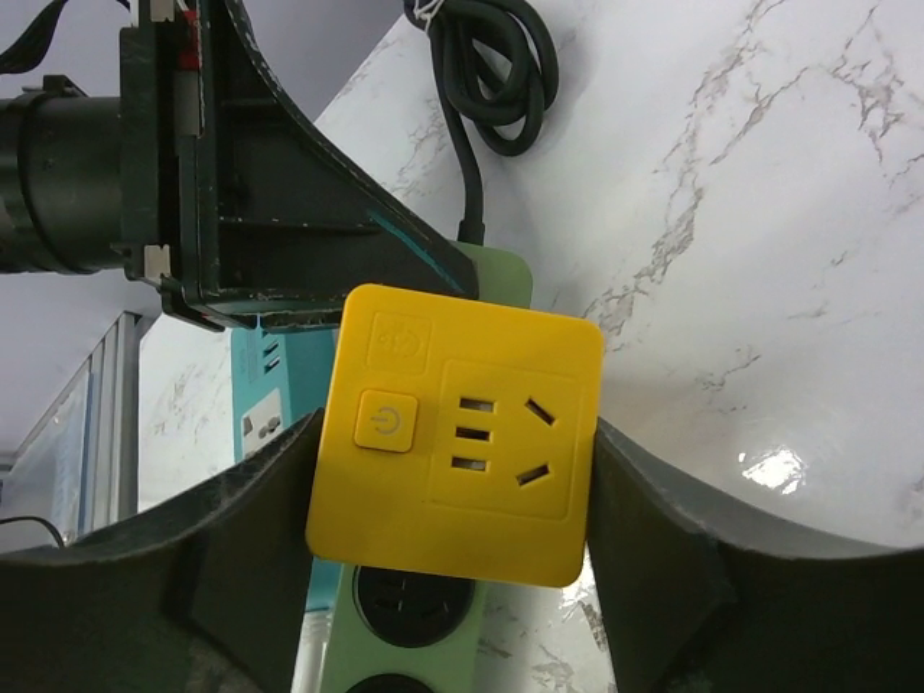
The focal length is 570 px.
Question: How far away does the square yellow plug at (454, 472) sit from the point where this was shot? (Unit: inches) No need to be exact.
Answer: Approximately 5 in.

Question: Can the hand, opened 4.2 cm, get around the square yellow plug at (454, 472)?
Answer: no

